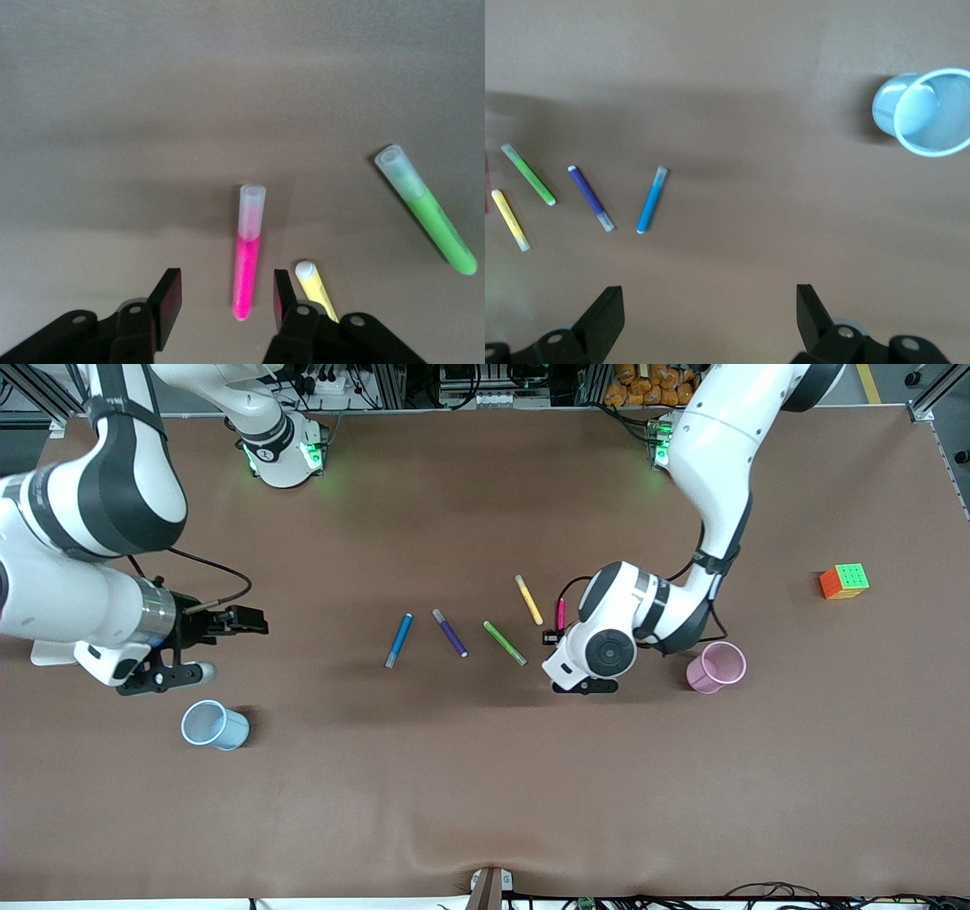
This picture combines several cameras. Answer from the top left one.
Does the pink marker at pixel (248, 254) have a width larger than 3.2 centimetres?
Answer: Nope
